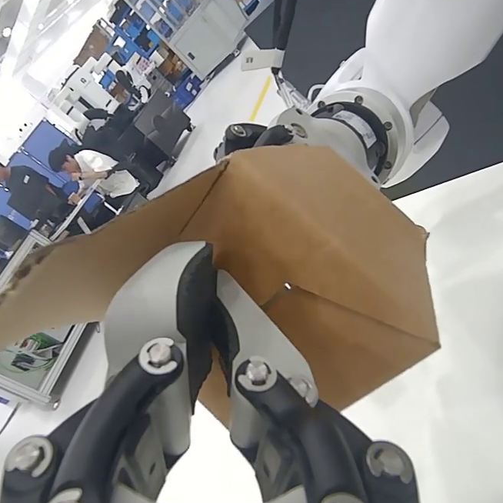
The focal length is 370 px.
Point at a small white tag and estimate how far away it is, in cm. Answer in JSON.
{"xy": [256, 59], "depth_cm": 22.9}
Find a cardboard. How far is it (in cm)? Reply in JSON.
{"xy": [284, 214], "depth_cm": 10.8}
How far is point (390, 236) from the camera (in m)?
0.13
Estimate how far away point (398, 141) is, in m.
0.23
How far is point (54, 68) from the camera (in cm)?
630.4
